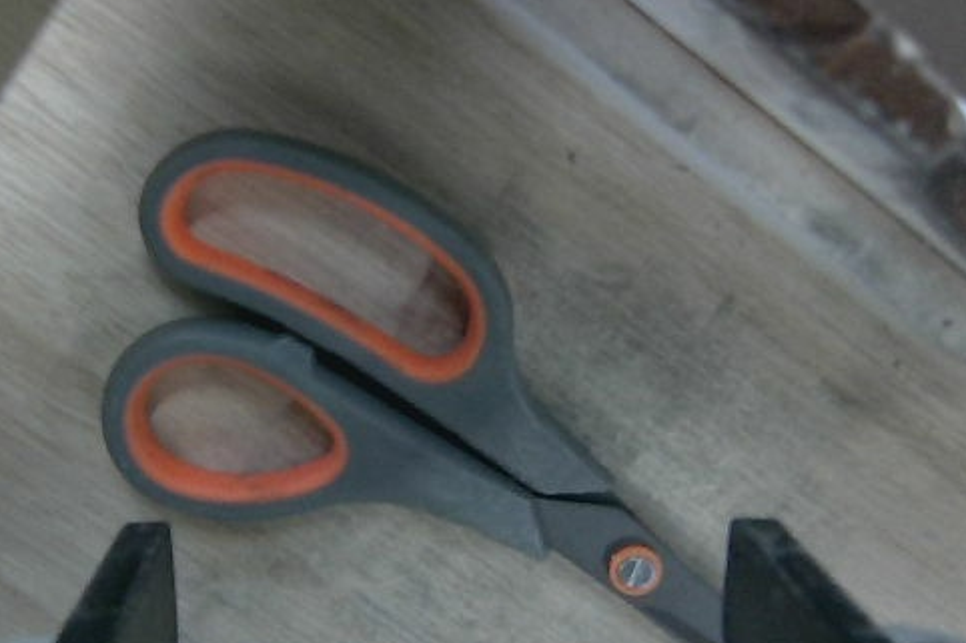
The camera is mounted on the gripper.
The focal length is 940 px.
### depth of the scissors at <407, 427>
[centimetres]
About 18.0 cm

### How far must the arm move sideways so the gripper is aligned with the scissors at <407, 427> (centimetres)?
0.7 cm left

### I'm the arm. In my wrist camera, how far is the scissors at <407, 427> above or below where I'm pointing (centimetres)?
1.0 cm up

